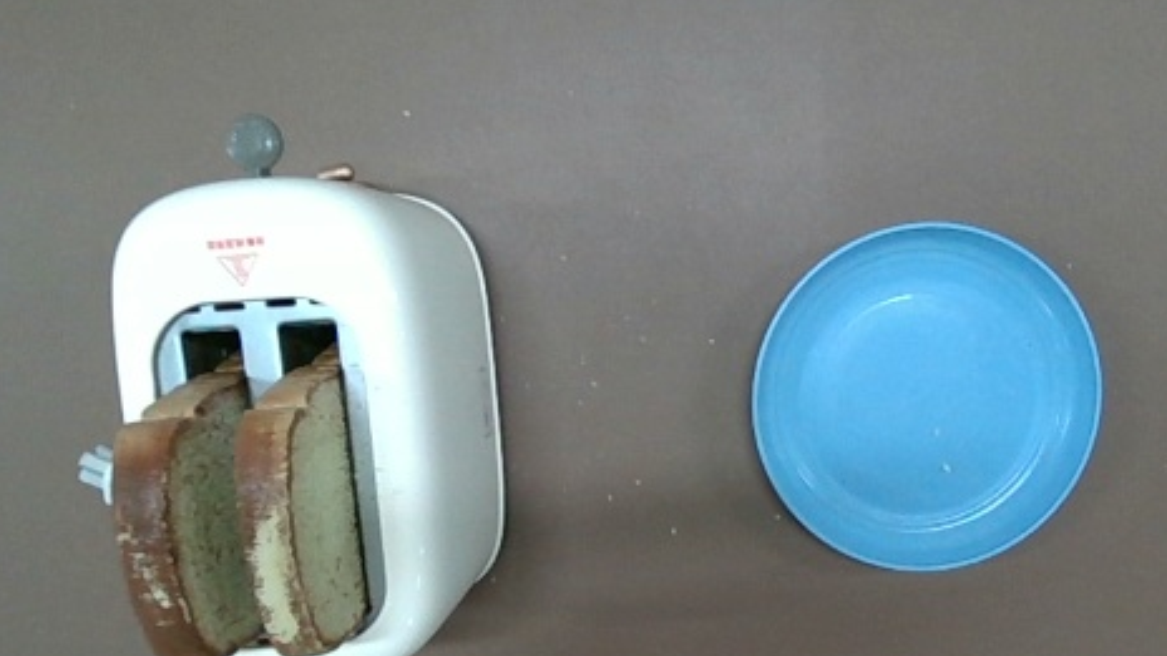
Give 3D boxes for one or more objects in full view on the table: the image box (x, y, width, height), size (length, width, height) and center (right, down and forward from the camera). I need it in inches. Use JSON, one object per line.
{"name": "blue plate", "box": [752, 224, 350, 347], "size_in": [7.6, 7.6, 0.7], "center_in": [7.7, 1.6, 21.4]}

